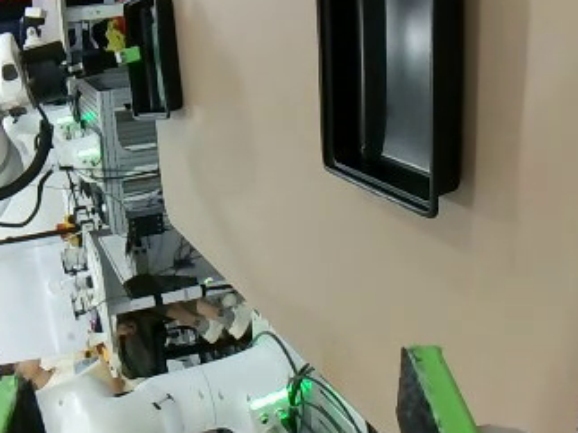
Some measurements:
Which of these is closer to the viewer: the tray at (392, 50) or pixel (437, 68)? Pixel (437, 68).
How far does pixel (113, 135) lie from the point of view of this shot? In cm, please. 245.1cm.
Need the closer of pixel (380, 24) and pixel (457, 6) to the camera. Pixel (457, 6).
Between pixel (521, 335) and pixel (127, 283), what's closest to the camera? Pixel (521, 335).
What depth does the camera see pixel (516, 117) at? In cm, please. 34.1cm.
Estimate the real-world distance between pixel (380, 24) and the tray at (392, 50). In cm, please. 2.2cm.
